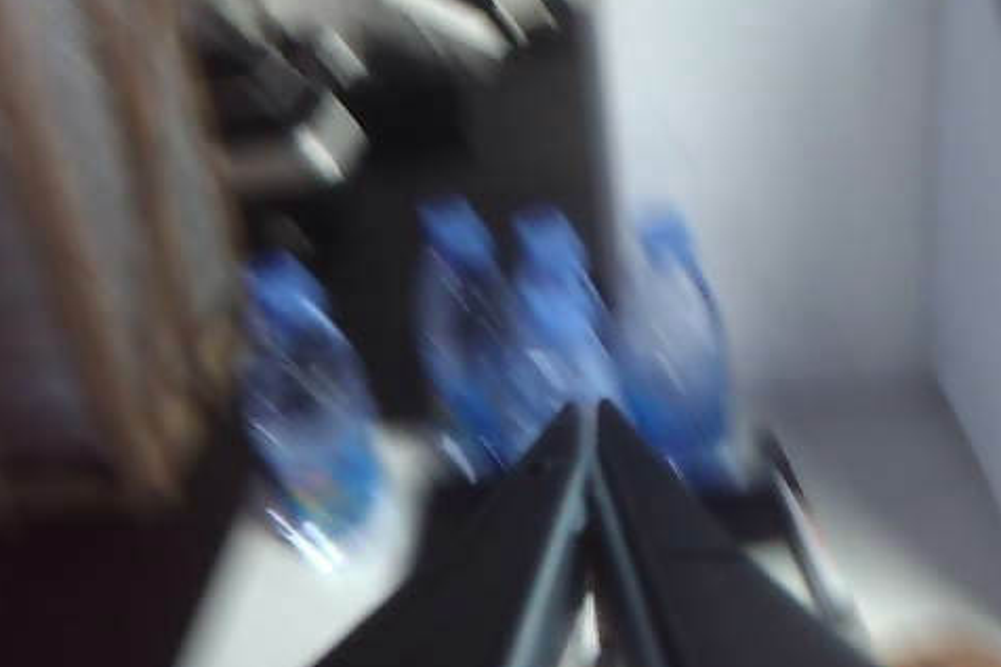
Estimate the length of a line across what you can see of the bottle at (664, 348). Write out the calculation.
Actual size ~ 7.1 cm
Edges: (616, 352), (723, 344)
Size in pixels = sqrt((723 - 616)**2 + (352 - 344)**2) = 107 px
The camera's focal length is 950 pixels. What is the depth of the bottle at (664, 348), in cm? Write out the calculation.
Depth = focal length * actual size / size in pixels = 950 * 7.1 / 107 = 63.0 cm
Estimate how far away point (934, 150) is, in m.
0.618
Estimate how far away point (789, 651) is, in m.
0.059
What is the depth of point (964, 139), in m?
0.573
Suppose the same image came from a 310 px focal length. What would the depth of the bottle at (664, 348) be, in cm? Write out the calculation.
Depth = focal length * actual size / size in pixels = 310 * 7.1 / 107 = 20.6 cm
